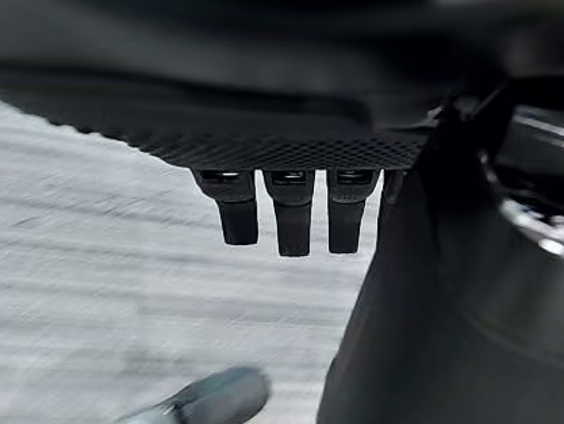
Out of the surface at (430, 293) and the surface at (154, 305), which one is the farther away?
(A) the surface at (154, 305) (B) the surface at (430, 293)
(A) the surface at (154, 305)
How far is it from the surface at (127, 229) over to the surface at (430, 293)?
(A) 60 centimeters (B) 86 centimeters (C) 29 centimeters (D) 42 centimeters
(A) 60 centimeters
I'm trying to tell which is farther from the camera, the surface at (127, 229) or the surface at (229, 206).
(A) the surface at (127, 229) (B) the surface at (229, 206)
(A) the surface at (127, 229)
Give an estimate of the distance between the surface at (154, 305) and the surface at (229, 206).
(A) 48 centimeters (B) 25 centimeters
(A) 48 centimeters
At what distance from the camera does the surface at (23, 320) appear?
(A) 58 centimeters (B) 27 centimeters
(A) 58 centimeters
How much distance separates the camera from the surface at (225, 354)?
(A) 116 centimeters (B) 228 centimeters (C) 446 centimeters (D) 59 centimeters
(D) 59 centimeters
